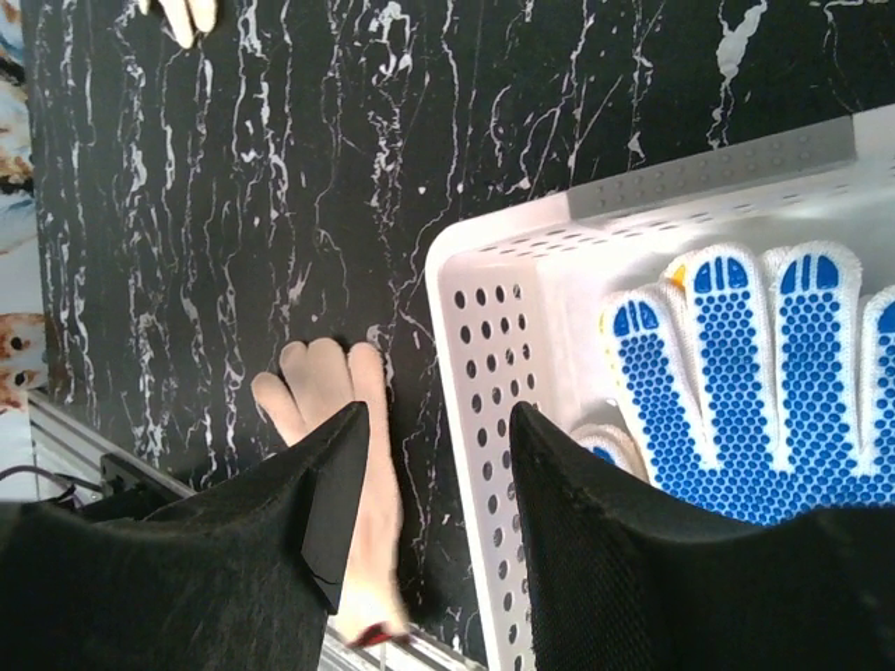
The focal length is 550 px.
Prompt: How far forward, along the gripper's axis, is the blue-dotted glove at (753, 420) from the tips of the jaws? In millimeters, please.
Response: Roughly 32 mm

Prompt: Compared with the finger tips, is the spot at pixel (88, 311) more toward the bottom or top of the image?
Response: Top

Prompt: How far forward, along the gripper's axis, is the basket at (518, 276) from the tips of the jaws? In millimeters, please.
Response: Roughly 116 mm

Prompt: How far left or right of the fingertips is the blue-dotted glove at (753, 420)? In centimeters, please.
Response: 12 cm to the right

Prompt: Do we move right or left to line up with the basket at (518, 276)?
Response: Right

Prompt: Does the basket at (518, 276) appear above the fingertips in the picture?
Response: Yes

